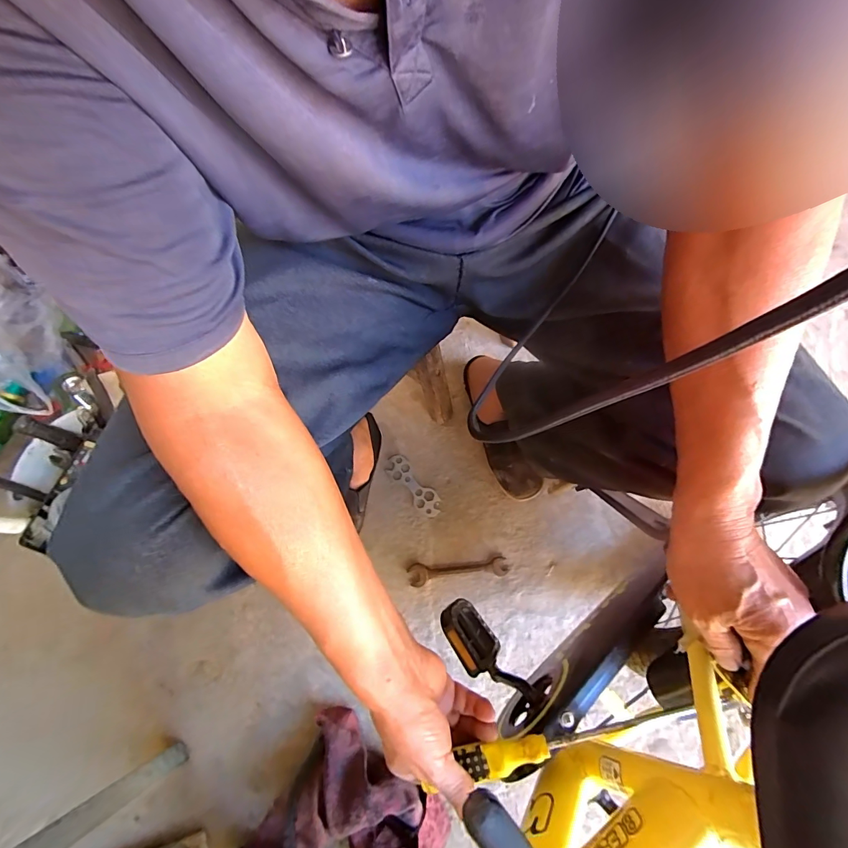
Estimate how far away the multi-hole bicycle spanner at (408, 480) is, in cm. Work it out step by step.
Opposite edges: (388, 457), (438, 513)
True span across the view ≈ 13.2 cm
Apparent span = √((438 − 388)² + (513 − 457)²) = 75 px
Focal length ≈ 390 px
Depth = focal length × true span ÷ apparent span = 390 × 13.2 ÷ 75 = 68.6 cm
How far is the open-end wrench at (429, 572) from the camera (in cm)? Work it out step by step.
Opposite edges: (407, 575), (509, 565)
True span across the view ≈ 16.7 cm
Apparent span = √((509 − 407)² + (575 − 565)²) = 102 px
Depth = focal length × true span ÷ apparent span = 390 × 16.7 ÷ 102 = 63.9 cm
